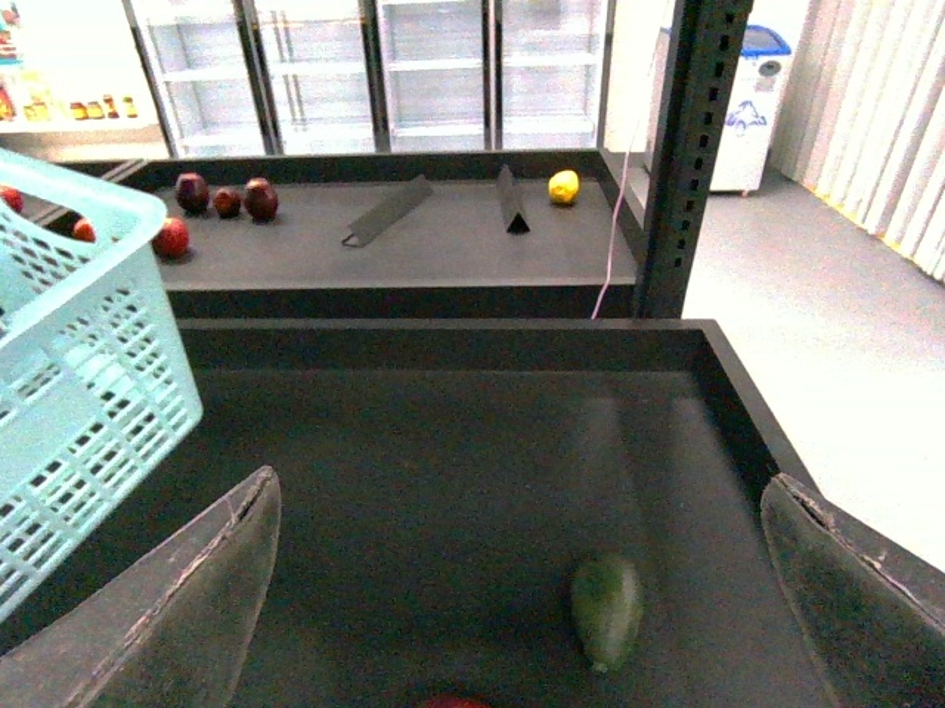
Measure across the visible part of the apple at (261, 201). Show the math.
Actual size ≈ 9.0 cm
Edges: (261, 177), (261, 220)
Size in pixels = 220 - 177 = 43 px
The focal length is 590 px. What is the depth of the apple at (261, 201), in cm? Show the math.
Distance from the camera = focal length * actual size / size in pixels = 590 * 9.0 / 43 = 123.5 cm
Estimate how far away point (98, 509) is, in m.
0.389
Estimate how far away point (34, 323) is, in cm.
30.5
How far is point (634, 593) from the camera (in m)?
0.477
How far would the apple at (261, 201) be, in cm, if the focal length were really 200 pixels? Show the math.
Distance from the camera = focal length * actual size / size in pixels = 200 * 9.0 / 43 = 41.9 cm
